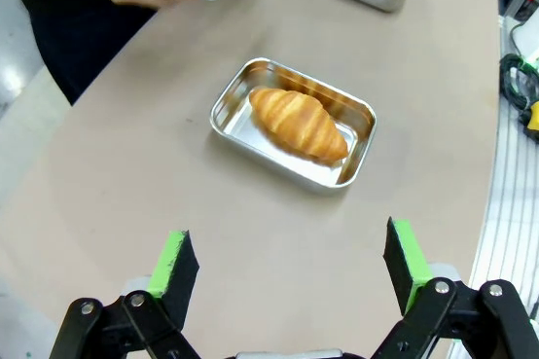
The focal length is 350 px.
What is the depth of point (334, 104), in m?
0.474
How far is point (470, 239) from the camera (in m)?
0.434
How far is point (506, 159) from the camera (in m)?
0.653
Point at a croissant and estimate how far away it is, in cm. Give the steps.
Pixel: (294, 116)
Opposite edges: (265, 87), (337, 160)
Apparent size = √((337 - 265)² + (160 - 87)²) = 103 px
Physical size ≈ 13.5 cm
Depth = focal length × physical size / apparent size = 350 × 13.5 / 103 = 45.9 cm
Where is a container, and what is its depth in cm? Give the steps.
Pixel: (352, 115)
Opposite edges: (225, 89), (363, 158)
Apparent size = √((363 - 225)² + (158 - 89)²) = 154 px
Physical size ≈ 19.9 cm
Depth = focal length × physical size / apparent size = 350 × 19.9 / 154 = 45.2 cm
